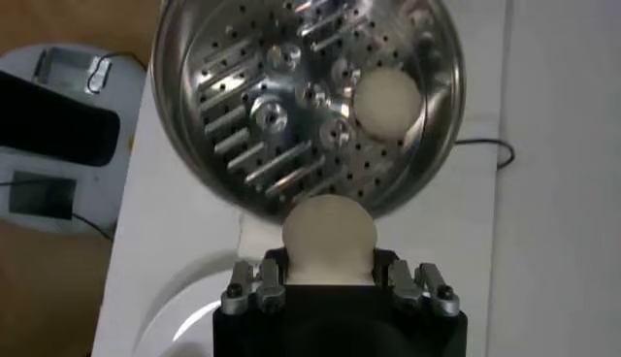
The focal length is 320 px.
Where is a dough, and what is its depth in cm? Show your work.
Position in the image: (386, 94)
Opposite edges: (387, 68), (387, 139)
Apparent size = 139 - 68 = 71 px
Physical size ~ 7.4 cm
Depth = focal length * physical size / apparent size = 320 * 7.4 / 71 = 33.4 cm
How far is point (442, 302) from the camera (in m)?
0.148
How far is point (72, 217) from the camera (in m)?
0.931
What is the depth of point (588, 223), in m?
0.520
